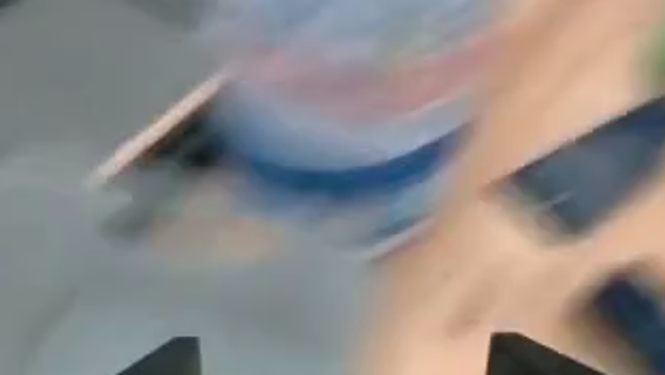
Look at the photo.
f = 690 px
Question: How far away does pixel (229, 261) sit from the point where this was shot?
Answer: around 26.1 cm

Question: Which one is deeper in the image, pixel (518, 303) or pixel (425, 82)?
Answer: pixel (518, 303)

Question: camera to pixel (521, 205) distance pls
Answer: around 34.3 cm

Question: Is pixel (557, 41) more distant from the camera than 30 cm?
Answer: yes

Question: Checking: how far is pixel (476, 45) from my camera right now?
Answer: around 24.6 cm

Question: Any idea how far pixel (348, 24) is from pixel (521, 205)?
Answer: around 16.4 cm

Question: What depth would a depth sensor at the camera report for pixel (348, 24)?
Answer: around 21.7 cm

